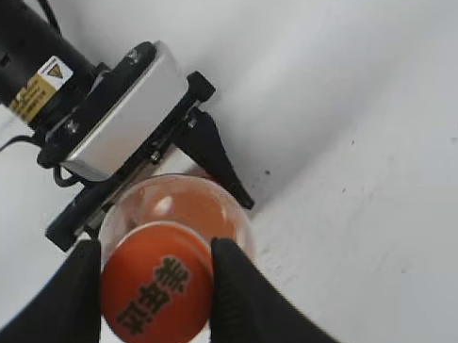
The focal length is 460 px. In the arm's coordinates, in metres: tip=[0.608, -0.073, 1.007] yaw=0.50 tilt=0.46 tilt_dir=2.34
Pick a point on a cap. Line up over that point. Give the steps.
Cap: at (157, 287)
Where the gripper would land: (157, 277)
Offset right in the picture ≈ 0.001 m
Offset up in the picture ≈ -0.002 m
Picture right, in the arm's axes = (cos(yaw), sin(yaw)) = (cos(0.50), sin(0.50)) = (0.878, 0.479)
Picture up, in the arm's axes = (-sin(yaw), cos(yaw)) = (-0.479, 0.878)
Move = offset right · picture right + offset up · picture up = 0.001 · (0.878, 0.479) + (-0.002) · (-0.479, 0.878) = (0.002, -0.001) m
Target = tip + move = (0.608, -0.073) + (0.002, -0.001) = (0.610, -0.074) m
Distance to move = √(0.002² + (-0.001)²) = 0.002 m
Lined up before moving (within 0.02 m)? 0.002 < 0.02, so yes
